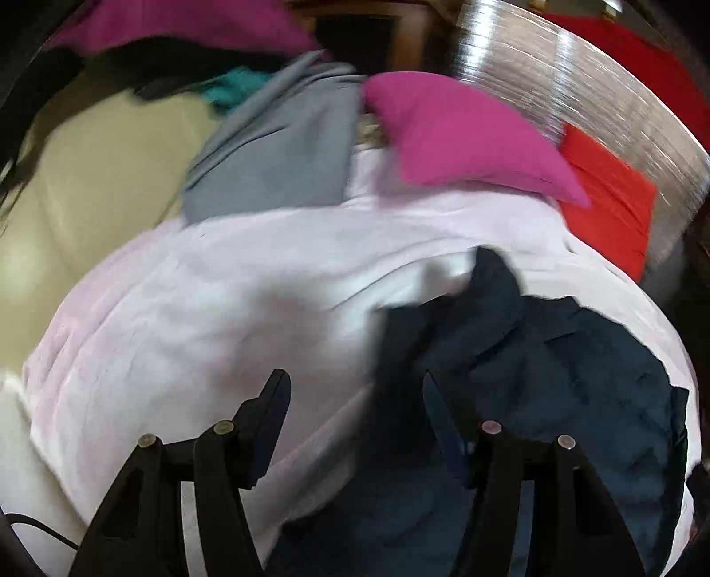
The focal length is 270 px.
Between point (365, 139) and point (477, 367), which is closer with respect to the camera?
point (477, 367)

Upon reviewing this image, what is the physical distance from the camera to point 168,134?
277mm

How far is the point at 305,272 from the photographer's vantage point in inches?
10.96

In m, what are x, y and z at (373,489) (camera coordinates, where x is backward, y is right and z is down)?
(-0.109, 0.009, 0.089)

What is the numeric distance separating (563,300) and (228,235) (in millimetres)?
378

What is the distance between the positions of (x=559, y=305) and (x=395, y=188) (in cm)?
31.7

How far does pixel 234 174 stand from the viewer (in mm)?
330

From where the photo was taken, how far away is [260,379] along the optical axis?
7.59 inches

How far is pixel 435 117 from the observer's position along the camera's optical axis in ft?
0.931

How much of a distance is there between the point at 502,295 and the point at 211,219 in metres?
0.356

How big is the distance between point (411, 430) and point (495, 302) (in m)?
0.108

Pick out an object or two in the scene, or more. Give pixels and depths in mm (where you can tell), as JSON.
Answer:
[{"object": "cream sofa", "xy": [80, 195]}, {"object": "magenta pillow", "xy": [462, 138], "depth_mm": 281}, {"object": "pale pink blanket", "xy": [200, 320], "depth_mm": 225}, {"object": "grey garment", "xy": [275, 151], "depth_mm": 346}, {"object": "red cushion", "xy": [608, 200]}, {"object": "dark navy garment", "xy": [555, 382], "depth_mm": 152}]

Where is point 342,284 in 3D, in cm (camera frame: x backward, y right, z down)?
(-26.8, -1.3, -1.9)

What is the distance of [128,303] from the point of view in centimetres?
22.5

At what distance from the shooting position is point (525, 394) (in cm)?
14.5

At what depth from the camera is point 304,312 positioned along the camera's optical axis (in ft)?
0.788

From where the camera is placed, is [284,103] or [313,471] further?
[284,103]

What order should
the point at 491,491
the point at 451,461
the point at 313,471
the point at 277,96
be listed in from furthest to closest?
the point at 277,96, the point at 313,471, the point at 451,461, the point at 491,491
